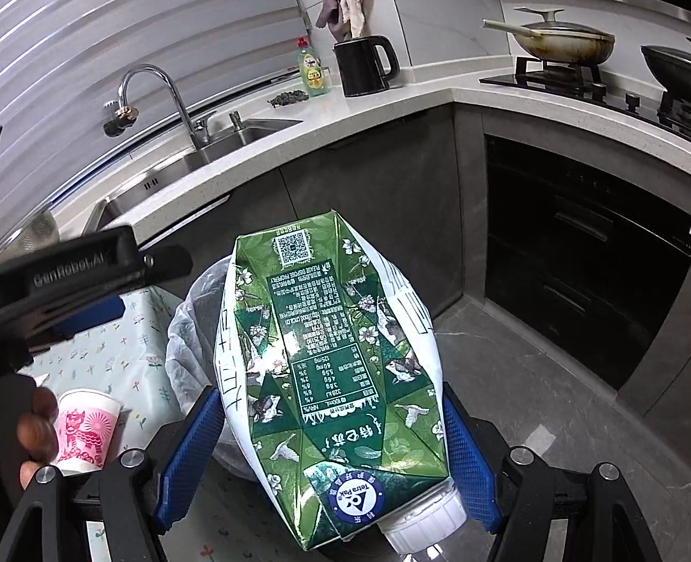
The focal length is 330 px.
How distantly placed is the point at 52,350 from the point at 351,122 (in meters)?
0.707

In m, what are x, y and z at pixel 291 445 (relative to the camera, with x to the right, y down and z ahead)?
(-0.016, 0.049, 0.089)

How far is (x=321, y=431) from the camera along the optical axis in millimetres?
91

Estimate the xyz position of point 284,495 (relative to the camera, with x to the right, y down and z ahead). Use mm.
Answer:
(-18, 63, 83)

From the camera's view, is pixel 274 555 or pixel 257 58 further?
pixel 257 58

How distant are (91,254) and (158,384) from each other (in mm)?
244

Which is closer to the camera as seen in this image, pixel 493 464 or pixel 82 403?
pixel 493 464

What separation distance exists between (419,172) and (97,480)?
86.3 centimetres

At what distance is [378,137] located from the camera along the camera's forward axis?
0.699 meters

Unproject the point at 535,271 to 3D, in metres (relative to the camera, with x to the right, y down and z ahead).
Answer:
(0.552, -0.035, 0.853)

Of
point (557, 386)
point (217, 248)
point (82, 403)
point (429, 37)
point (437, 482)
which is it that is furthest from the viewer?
point (557, 386)

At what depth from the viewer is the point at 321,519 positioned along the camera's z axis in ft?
0.261

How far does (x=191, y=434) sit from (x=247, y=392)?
0.023 metres

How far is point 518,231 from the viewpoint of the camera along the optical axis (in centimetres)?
83.7

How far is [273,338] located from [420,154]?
2.583 feet

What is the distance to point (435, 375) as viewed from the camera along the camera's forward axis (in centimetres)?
10.2

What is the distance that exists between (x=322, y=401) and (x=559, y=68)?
3.532 feet

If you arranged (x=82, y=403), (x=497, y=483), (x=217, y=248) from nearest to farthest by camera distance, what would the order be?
(x=497, y=483) → (x=82, y=403) → (x=217, y=248)

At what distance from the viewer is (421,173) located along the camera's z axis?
816 mm

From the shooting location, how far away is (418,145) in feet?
2.534

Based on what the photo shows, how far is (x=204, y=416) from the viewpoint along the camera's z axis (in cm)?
9.2

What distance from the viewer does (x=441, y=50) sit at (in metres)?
0.811

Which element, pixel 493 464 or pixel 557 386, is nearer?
pixel 493 464
